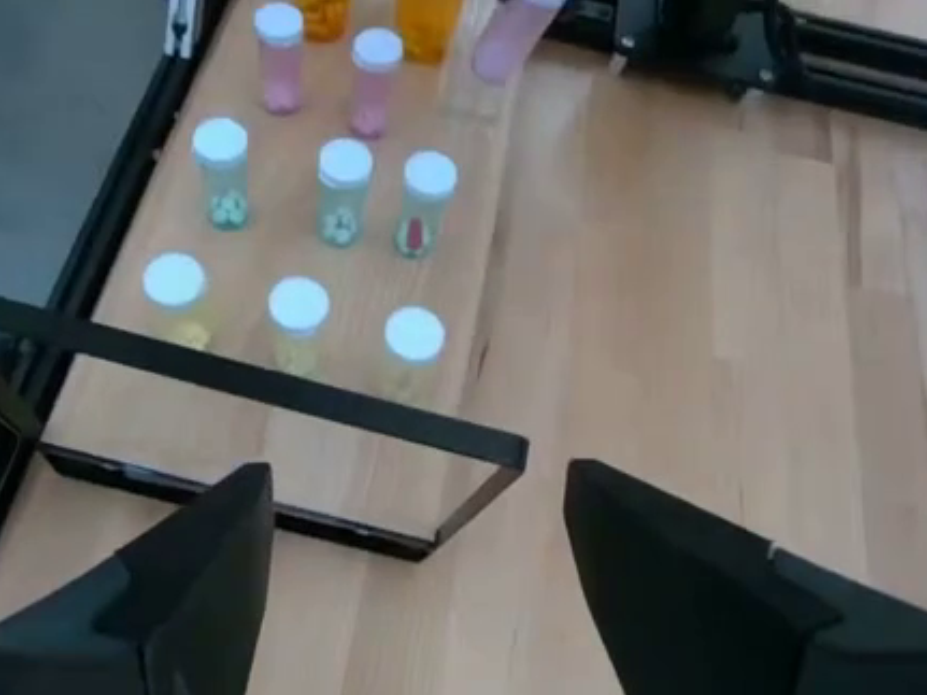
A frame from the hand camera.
If I flick the small pink medicine bottle at 278,24 sideways toward whichever left-or-right border of the image is farthest, does it go left or right? Answer: right
If my eyes are on the small pink medicine bottle at 278,24 and I'm where the camera is, should I glance right or left to spot the orange bottle at 418,26? Answer: right
